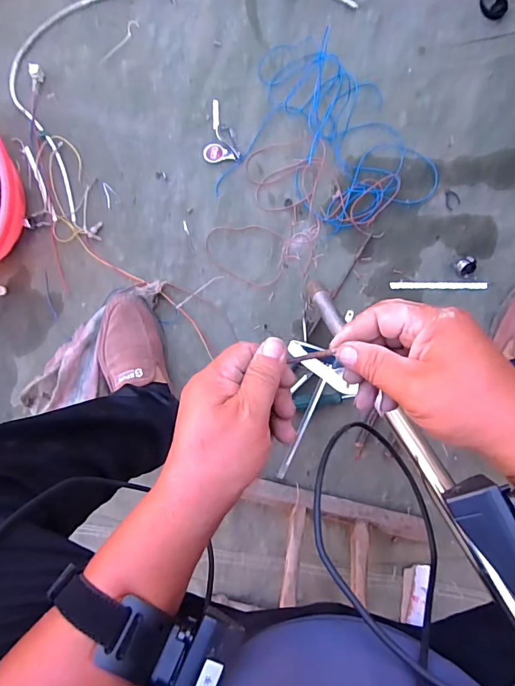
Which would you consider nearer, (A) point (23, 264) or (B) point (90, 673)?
(B) point (90, 673)

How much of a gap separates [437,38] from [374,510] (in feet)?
2.21

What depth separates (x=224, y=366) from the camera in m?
0.30

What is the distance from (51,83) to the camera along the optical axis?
609 mm

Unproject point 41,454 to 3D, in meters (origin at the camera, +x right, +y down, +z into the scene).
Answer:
(-0.202, 0.105, 0.400)

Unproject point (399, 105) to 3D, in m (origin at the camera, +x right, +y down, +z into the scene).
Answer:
(0.196, -0.327, 0.593)

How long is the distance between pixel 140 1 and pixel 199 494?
0.66 metres

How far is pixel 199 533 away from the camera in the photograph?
0.27m

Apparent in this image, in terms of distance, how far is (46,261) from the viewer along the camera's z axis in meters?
0.66

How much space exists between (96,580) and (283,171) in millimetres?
548

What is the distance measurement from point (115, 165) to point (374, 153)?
0.37 metres

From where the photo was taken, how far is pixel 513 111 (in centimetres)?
58.2

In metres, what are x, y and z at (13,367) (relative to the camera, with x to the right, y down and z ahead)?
(-0.400, 0.041, 0.700)

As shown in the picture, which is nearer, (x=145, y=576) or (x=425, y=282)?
(x=145, y=576)

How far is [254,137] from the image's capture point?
61.3cm

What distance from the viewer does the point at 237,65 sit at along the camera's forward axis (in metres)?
0.59

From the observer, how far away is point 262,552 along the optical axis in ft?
2.37

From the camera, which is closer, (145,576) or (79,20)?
(145,576)

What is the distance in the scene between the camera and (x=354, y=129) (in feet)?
1.98

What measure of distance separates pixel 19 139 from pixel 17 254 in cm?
16.5

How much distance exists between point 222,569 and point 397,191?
2.193 feet
